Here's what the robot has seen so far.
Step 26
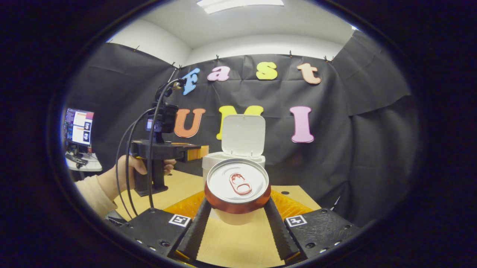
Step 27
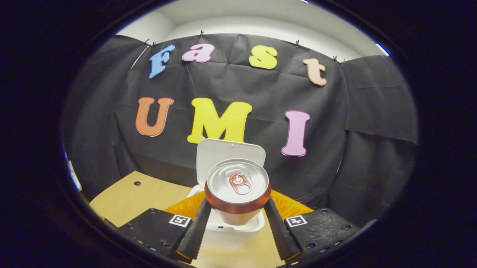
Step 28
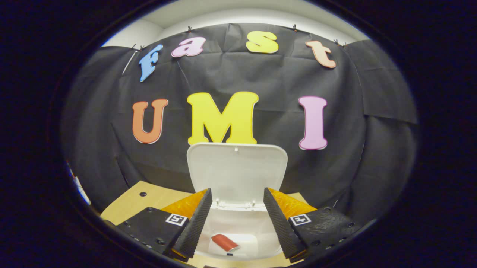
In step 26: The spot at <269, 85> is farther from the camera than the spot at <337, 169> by 22.8 cm.
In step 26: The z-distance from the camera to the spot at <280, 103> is 84.0 cm.
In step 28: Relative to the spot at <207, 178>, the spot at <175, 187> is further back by 42.9 cm.
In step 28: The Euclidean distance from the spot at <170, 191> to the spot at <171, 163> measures 25.6 cm.
